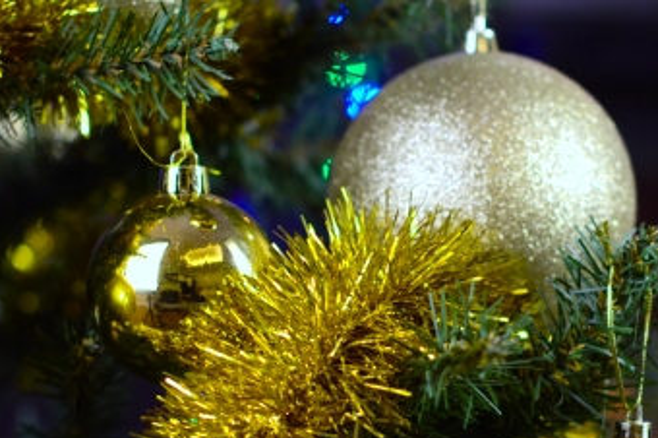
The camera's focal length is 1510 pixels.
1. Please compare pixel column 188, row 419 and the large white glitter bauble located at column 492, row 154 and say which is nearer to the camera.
It looks like pixel column 188, row 419 is nearer.
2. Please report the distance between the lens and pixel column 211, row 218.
Roughly 0.443 metres from the viewpoint.
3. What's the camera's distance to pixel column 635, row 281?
Its depth is about 0.416 metres.
